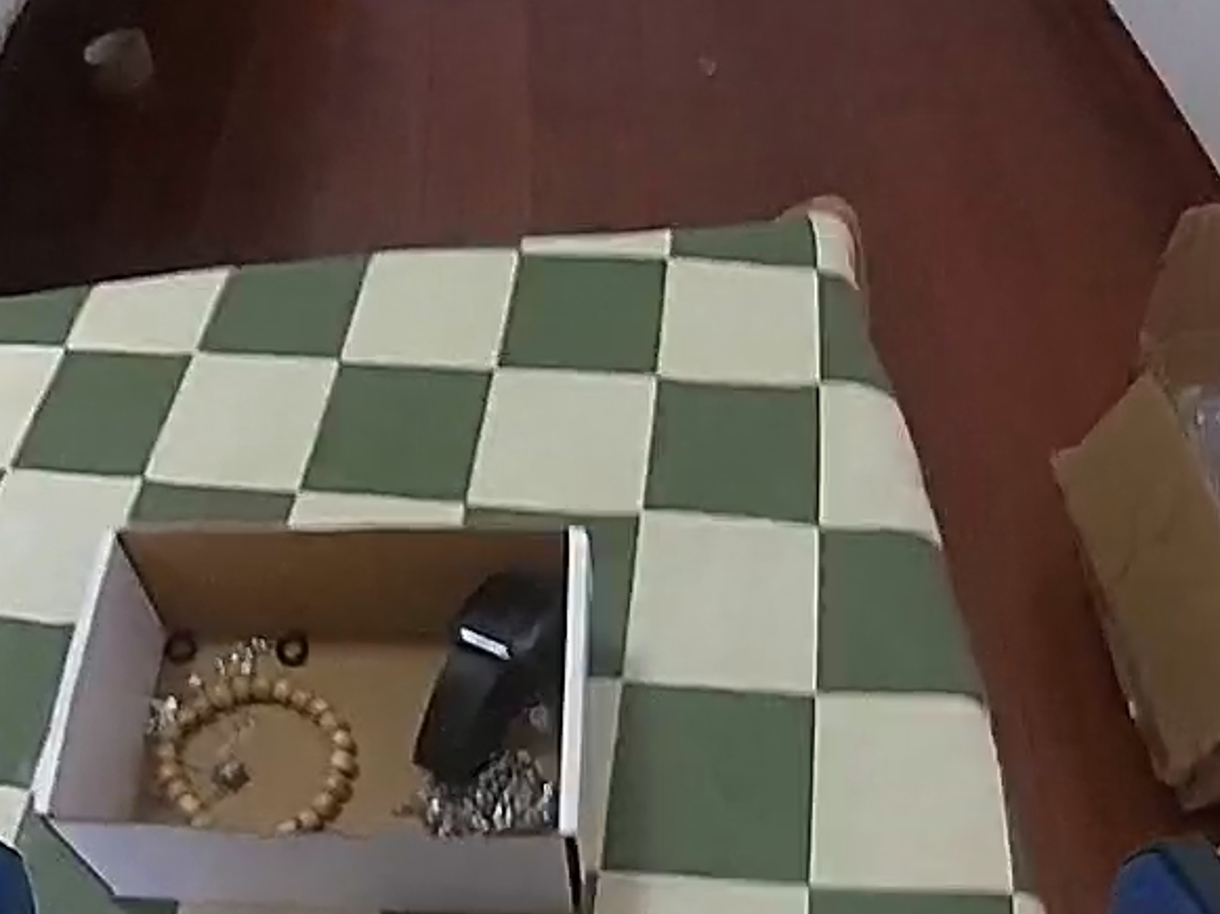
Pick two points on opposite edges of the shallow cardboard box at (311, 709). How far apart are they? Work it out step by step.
Real size ≈ 13.3 cm
Endpoints: (310, 905), (313, 531)
Size in the image = √((313 − 310)² + (905 − 531)²) = 374 px
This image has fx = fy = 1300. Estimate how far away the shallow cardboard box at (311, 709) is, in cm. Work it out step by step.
Depth = focal length × real size / size in the image = 1300 × 13.3 / 374 = 46.2 cm
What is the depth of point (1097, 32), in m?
1.470
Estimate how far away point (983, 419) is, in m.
1.129
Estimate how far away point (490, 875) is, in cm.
40.1
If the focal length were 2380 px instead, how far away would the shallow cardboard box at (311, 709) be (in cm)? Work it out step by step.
Depth = focal length × real size / size in the image = 2380 × 13.3 / 374 = 84.6 cm
